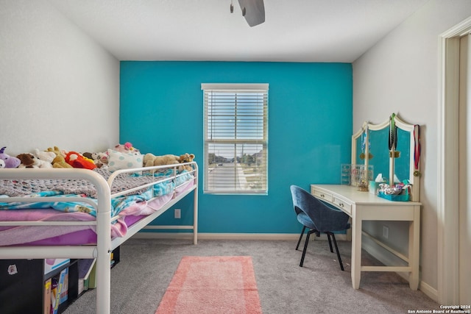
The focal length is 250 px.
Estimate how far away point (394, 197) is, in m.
2.037
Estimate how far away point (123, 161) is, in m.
2.398
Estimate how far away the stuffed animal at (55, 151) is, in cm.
191.2
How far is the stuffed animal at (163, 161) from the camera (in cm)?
268.4
